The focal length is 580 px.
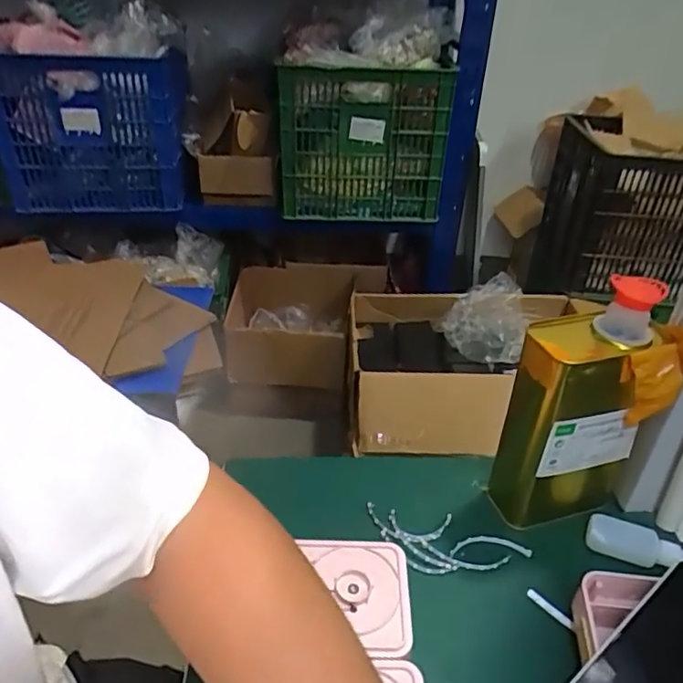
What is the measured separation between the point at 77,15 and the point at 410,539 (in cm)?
154.8

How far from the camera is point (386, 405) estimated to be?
134.8 centimetres

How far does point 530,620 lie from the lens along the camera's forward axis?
492 millimetres

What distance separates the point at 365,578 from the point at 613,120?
1657mm

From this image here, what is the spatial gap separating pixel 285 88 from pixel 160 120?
34.9 cm

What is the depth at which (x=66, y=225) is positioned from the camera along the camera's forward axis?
1729 mm

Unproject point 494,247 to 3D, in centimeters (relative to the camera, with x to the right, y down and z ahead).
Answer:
(57.6, -35.3, 217.4)

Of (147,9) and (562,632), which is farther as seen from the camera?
(147,9)

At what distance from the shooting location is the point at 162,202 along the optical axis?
1.579 m

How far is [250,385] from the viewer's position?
5.482 feet

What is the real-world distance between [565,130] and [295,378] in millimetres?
1053

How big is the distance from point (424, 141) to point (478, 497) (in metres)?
1.124

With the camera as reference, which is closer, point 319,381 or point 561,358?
point 561,358

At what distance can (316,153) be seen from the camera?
1457 millimetres

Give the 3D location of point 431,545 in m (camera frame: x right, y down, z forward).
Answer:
(0.083, 0.188, 0.532)

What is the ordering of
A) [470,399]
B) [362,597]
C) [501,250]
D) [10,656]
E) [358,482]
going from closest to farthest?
[10,656] < [362,597] < [358,482] < [470,399] < [501,250]

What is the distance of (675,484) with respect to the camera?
53.2 cm

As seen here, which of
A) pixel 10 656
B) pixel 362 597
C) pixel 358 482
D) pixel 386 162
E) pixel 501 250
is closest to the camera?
pixel 10 656

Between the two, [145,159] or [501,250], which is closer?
[145,159]

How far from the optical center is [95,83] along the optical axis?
1404 millimetres

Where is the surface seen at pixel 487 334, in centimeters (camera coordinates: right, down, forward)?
(36.7, -1.7, 145.3)

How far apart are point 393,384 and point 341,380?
283 millimetres

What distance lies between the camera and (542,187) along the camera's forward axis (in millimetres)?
2032
